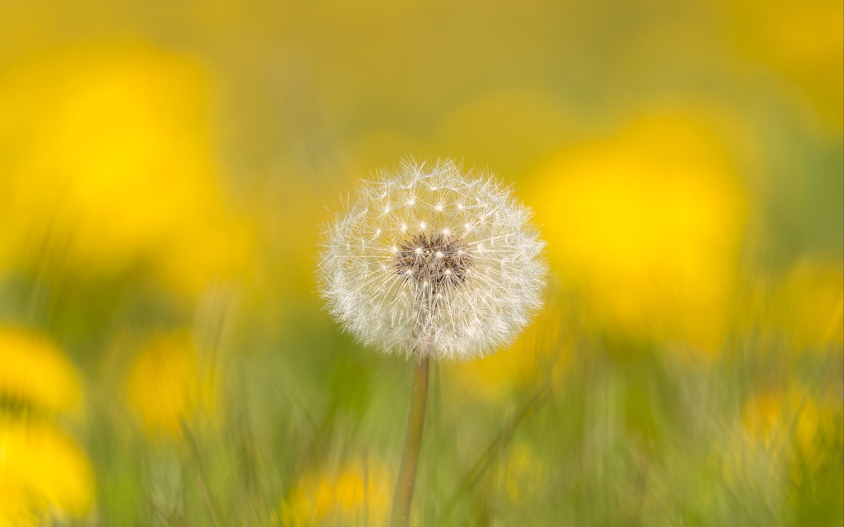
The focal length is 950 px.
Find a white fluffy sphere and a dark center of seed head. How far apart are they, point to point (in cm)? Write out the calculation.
White fluffy sphere: pixel (433, 262), depth ≈ 18.9 cm
Dark center of seed head: pixel (434, 261), depth ≈ 18.9 cm
Offset across the image ≈ 0.0 cm
Depth offset = 18.9 - 18.9 = 0.0 cm
Total distance = sqrt(offset across the image^2 + depth offset^2) = sqrt(0.0^2 + 0.0^2) = 0.0 cm
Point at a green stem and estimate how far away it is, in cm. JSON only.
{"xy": [412, 446], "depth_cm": 16.1}
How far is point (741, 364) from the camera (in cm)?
22.1
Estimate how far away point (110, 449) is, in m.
0.204
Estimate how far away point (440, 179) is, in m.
0.213
